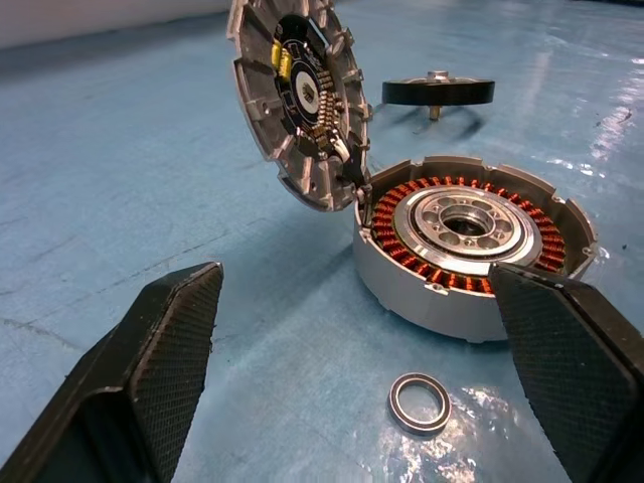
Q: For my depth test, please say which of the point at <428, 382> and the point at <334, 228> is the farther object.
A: point at <334, 228>
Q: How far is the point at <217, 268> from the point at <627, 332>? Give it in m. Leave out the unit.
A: 0.087
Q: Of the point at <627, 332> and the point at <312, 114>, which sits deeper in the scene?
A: point at <312, 114>
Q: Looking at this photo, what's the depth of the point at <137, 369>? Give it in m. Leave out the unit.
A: 0.061
